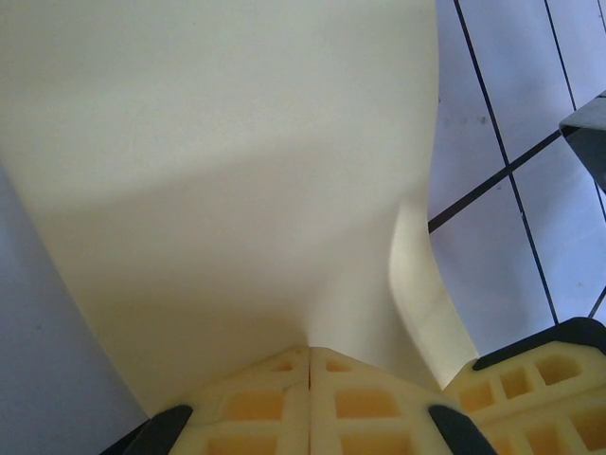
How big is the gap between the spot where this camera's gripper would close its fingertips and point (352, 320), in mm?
20

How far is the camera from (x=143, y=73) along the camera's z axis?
0.264ft

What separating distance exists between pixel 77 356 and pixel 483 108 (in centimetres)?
17.2

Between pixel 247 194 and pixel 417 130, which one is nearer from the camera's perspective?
pixel 247 194

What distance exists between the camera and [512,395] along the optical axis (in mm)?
109

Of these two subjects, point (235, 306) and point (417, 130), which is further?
point (417, 130)

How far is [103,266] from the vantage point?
0.240ft

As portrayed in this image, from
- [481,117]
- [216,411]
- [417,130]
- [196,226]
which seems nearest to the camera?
[216,411]

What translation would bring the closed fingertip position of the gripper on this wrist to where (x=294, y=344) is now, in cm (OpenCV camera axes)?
(-0.3, -0.5, 0.1)

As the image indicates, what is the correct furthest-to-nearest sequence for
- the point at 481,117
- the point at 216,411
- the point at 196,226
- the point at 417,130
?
the point at 481,117
the point at 417,130
the point at 196,226
the point at 216,411

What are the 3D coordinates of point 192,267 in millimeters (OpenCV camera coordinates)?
(-24, 8, 82)

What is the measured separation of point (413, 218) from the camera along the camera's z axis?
0.13 m

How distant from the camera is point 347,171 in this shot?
0.11 metres

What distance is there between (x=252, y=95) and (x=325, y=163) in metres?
0.03

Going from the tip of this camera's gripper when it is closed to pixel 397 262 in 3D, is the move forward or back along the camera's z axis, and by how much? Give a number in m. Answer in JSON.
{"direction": "forward", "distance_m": 0.024}

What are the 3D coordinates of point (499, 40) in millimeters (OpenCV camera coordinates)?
(96, -91, 179)

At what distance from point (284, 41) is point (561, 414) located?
4.71 inches

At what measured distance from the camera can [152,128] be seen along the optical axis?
8.0 centimetres

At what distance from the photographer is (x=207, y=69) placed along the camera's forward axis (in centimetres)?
8.9

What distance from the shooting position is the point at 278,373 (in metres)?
0.08

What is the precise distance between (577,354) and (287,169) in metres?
0.09

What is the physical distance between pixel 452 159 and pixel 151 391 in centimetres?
12.9

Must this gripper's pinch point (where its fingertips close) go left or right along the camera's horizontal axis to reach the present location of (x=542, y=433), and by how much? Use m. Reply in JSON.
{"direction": "right", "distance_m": 0.057}

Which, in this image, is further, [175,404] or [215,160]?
[215,160]

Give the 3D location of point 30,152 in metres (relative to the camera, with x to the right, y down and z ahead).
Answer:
(-0.050, -0.014, 0.069)

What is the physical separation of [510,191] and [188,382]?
0.519ft

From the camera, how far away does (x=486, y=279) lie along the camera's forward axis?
0.497 ft
